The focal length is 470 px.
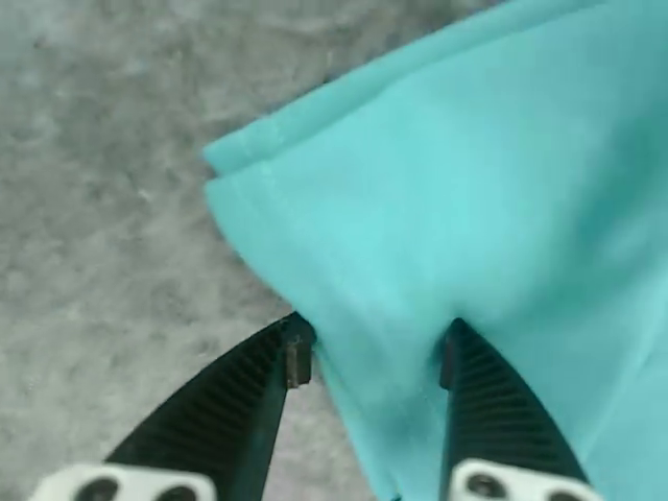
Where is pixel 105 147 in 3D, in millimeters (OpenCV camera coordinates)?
(-52, -23, 103)

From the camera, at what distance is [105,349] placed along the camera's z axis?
13.2 centimetres

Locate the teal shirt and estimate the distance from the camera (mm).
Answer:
(502,230), 105 mm

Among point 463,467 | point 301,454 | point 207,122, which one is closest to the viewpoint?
point 463,467

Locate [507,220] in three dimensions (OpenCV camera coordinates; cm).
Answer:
(3.6, -0.7, 10.4)

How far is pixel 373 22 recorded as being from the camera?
3.44 inches

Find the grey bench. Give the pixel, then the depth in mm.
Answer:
(104,209), 110 mm

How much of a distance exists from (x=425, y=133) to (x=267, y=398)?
6.4 cm

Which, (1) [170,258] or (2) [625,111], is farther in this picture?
(1) [170,258]

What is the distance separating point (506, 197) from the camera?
10.1cm

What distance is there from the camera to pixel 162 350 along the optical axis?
0.131 metres

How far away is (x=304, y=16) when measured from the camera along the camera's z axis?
0.087m

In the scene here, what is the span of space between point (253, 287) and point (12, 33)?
0.238 ft

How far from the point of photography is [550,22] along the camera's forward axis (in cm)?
8.6

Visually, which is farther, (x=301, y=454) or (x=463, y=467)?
(x=301, y=454)

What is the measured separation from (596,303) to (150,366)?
0.389ft

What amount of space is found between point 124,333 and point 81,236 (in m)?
0.030

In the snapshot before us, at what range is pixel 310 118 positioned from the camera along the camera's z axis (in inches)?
3.75

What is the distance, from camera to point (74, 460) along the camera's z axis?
0.158 meters
